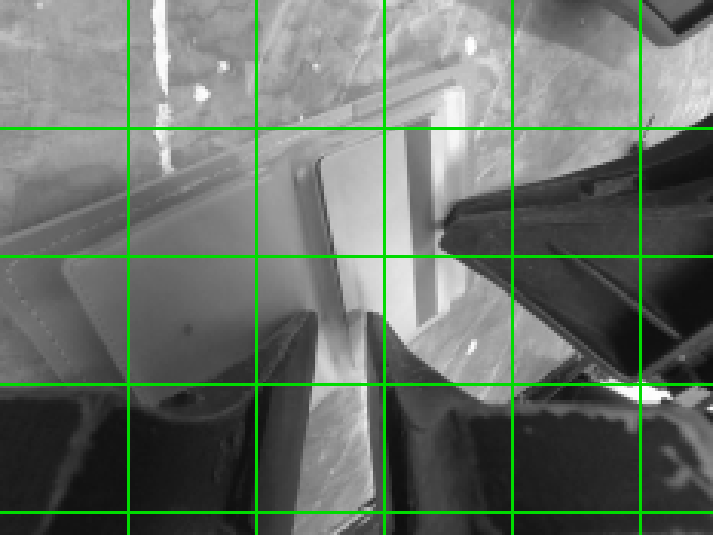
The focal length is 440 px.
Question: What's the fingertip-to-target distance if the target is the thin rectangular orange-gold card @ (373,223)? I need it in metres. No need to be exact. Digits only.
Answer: 0.03

